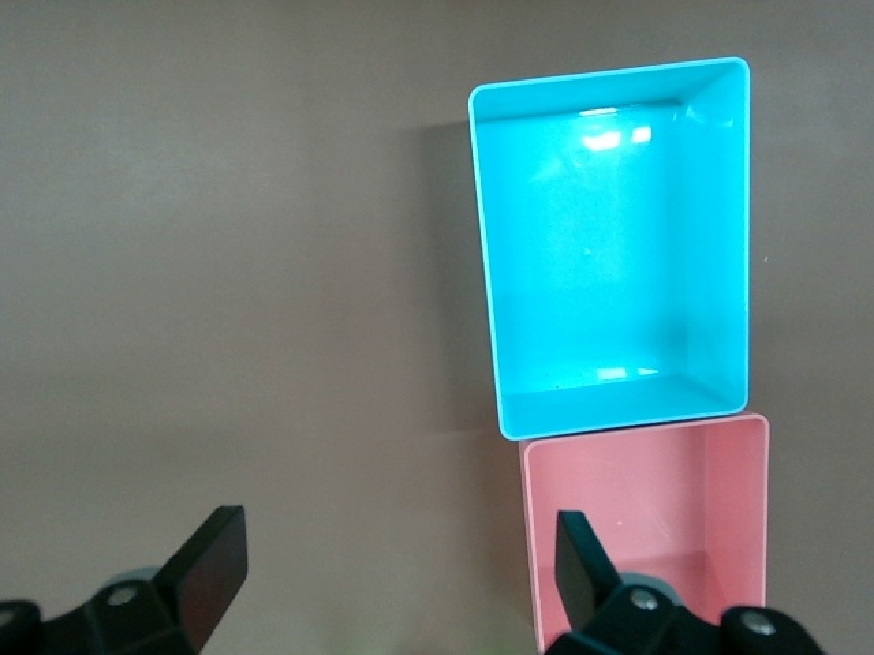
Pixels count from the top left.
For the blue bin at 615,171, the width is 25 cm.
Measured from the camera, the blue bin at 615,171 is 55 cm away.
